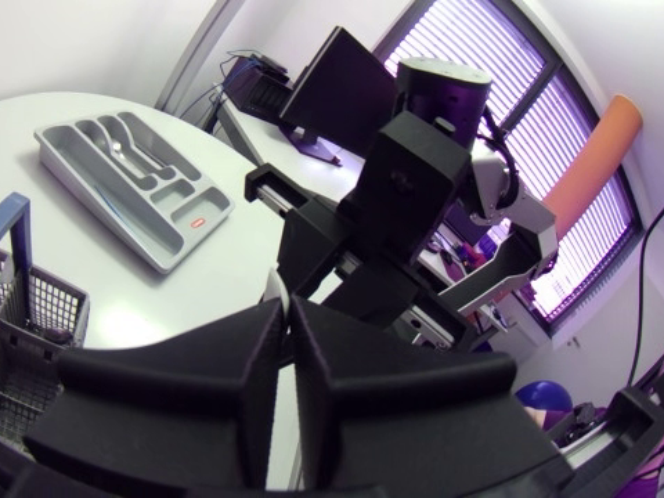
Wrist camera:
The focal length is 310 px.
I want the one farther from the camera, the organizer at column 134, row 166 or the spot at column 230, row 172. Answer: Looks like the spot at column 230, row 172.
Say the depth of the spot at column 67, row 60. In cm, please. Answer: Around 47.6 cm.
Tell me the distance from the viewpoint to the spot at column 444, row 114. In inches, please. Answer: The spot at column 444, row 114 sits about 6.4 in away.
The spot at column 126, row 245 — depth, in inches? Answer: The camera is 16.3 in from the spot at column 126, row 245.
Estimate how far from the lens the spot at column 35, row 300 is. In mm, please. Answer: 204 mm.
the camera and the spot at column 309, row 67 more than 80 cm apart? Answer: Yes.
